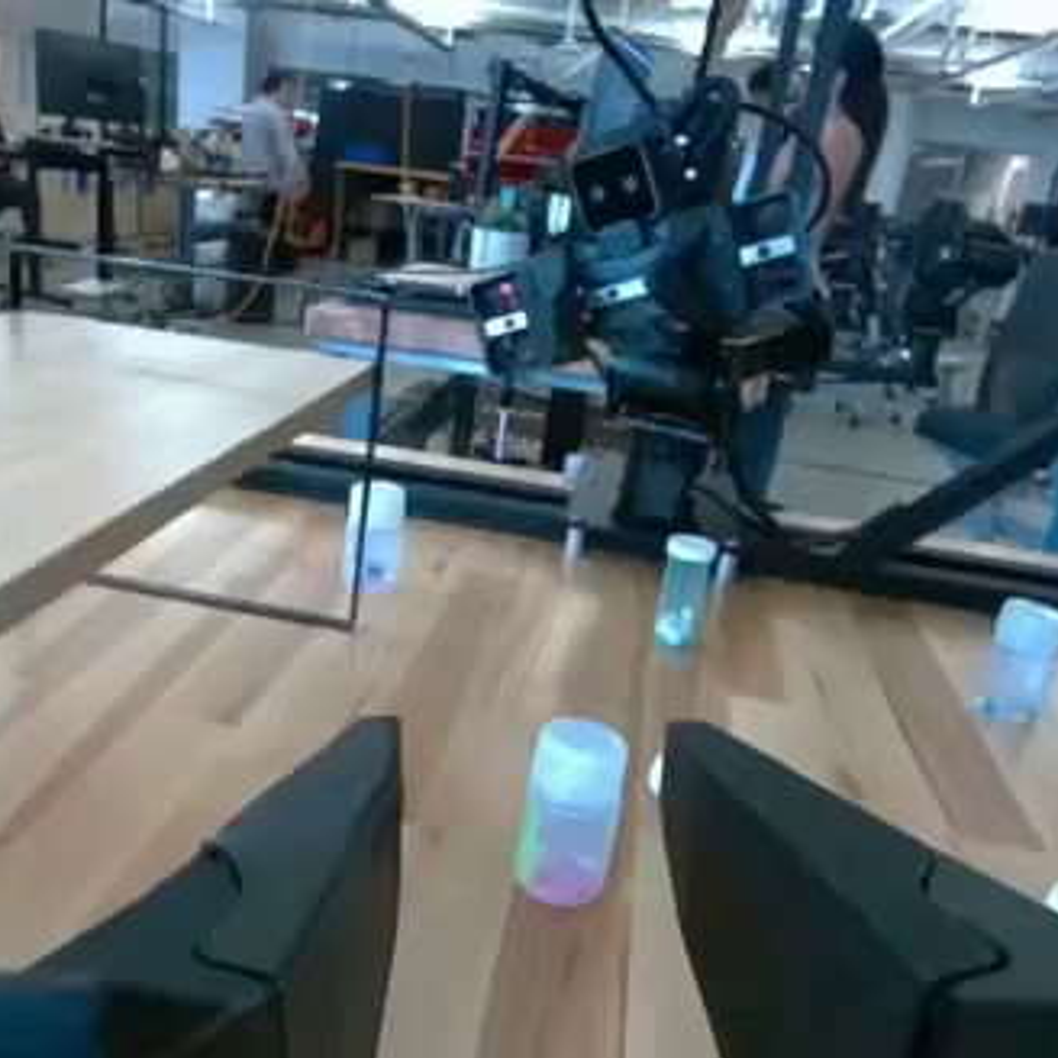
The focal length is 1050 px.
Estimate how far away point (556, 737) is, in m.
0.367
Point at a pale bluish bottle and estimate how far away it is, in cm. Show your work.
Location: (582, 753)
Endpoints: (556, 905), (588, 721)
Apparent size = sqrt((588 - 556)^2 + (905 - 721)^2) = 187 px
True size: about 6.9 cm
Depth = focal length * true size / apparent size = 1050 * 6.9 / 187 = 38.7 cm
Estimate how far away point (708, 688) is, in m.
0.559
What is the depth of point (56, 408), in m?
0.379
